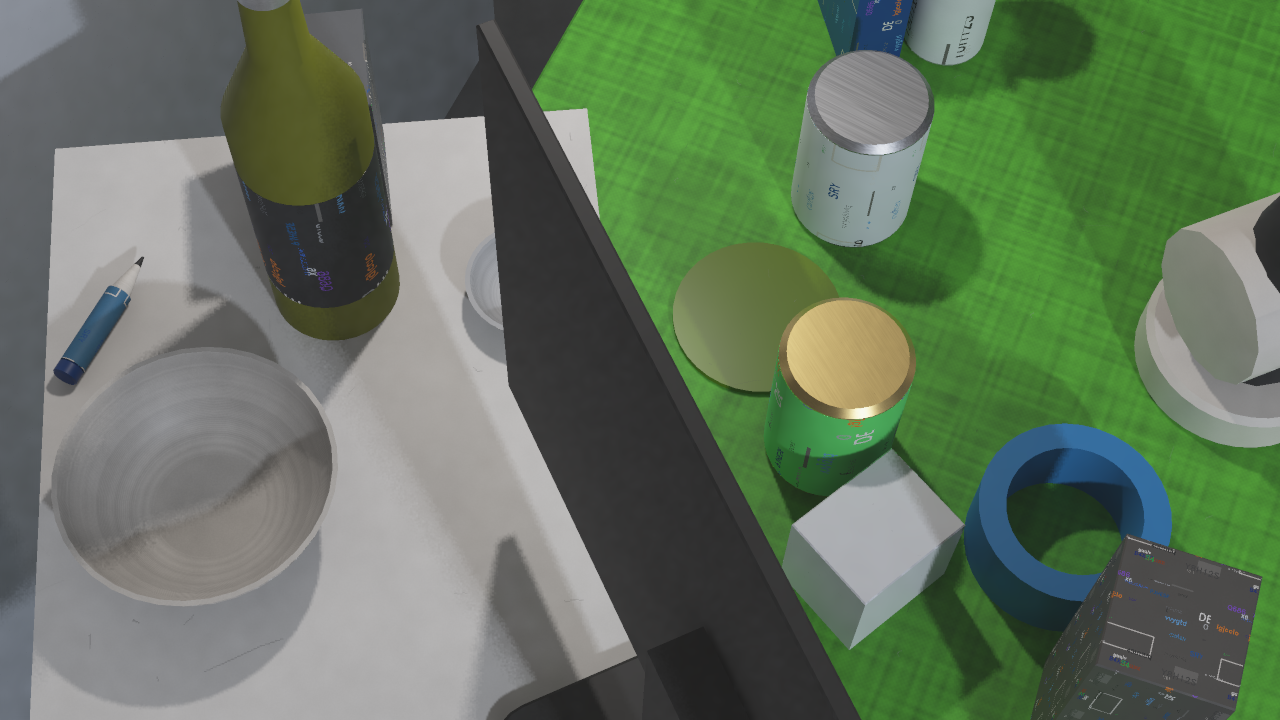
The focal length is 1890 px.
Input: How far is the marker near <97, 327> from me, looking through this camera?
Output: about 111.5 centimetres
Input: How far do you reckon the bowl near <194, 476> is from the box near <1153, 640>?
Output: about 54.1 centimetres
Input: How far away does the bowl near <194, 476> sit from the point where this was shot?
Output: about 108.3 centimetres
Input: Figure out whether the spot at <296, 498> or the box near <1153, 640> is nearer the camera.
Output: the box near <1153, 640>
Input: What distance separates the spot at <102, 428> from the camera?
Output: about 106.5 centimetres
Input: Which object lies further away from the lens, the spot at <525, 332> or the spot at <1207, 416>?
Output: the spot at <1207, 416>
